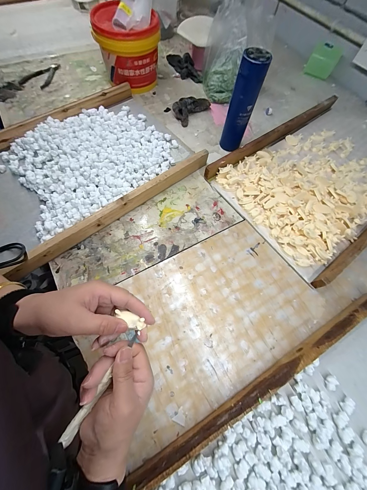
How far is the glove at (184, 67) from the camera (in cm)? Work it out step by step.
Endpoints: (166, 55), (201, 82)
True size: about 16.9 cm
Size in the image = sqrt((201 - 166)^2 + (82 - 55)^2) = 44 px
Focal length: about 200 px
Depth = focal length * true size / size in the image = 200 * 16.9 / 44 = 76.8 cm
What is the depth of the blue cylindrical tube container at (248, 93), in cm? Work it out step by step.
Endpoints: (260, 47), (225, 151)
True size: about 28.9 cm
Size in the image = sqrt((260 - 225)^2 + (151 - 47)^2) = 110 px
Depth = focal length * true size / size in the image = 200 * 28.9 / 110 = 52.5 cm
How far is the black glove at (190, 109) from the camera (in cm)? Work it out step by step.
Endpoints: (178, 120), (205, 98)
True size: about 11.9 cm
Size in the image = sqrt((205 - 178)^2 + (120 - 98)^2) = 35 px
Depth = focal length * true size / size in the image = 200 * 11.9 / 35 = 68.0 cm
